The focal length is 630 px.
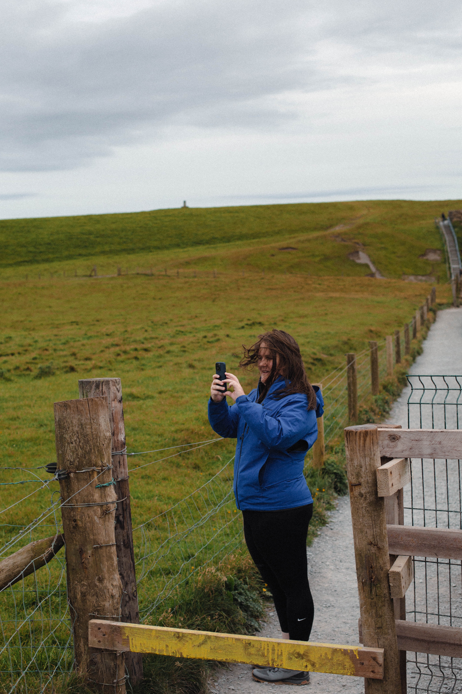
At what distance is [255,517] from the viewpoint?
3.98 meters

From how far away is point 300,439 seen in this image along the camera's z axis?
3838 millimetres

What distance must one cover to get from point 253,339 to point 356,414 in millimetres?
11669

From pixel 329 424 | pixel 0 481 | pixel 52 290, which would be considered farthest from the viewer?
pixel 52 290

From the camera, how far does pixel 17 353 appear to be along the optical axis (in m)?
21.8

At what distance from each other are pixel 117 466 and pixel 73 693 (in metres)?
1.20

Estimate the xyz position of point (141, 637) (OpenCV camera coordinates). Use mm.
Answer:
(-463, 1506, 3309)

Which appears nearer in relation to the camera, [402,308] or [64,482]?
[64,482]

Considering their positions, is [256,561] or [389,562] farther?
[256,561]

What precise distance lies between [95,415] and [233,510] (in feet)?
15.1

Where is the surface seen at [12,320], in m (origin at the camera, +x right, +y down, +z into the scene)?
(-10.49, -1.27, 30.62)

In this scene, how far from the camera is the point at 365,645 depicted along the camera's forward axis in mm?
3266

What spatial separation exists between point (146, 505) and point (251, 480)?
437 centimetres

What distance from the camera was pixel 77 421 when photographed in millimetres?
3370

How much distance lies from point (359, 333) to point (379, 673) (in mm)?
22056

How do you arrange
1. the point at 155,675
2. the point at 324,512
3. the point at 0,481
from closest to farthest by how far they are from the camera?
the point at 155,675
the point at 324,512
the point at 0,481

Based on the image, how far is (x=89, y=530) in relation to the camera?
11.1 feet

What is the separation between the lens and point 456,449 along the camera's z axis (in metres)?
3.22

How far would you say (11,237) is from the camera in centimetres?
7887

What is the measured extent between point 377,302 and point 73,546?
114 ft

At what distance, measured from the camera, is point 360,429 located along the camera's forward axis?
10.6 feet

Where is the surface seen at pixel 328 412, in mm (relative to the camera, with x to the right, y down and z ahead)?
(1955, 1306, 12726)

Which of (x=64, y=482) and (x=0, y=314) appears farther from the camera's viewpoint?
(x=0, y=314)
